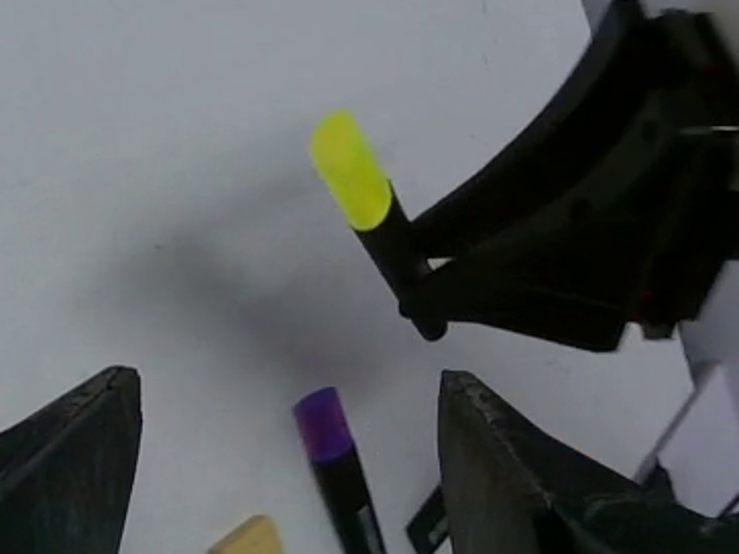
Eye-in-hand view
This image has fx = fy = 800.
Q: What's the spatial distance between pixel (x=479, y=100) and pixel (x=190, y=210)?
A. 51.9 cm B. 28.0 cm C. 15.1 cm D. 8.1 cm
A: B
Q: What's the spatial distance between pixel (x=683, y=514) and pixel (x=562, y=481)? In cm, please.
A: 1.3 cm.
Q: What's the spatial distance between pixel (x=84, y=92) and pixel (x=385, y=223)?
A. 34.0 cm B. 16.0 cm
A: B
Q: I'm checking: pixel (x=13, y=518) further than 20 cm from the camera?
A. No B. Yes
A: A
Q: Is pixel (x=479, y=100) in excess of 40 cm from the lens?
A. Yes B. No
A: A
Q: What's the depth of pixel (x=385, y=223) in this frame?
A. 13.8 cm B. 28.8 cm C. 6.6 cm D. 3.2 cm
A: B
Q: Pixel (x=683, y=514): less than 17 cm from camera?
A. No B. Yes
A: B
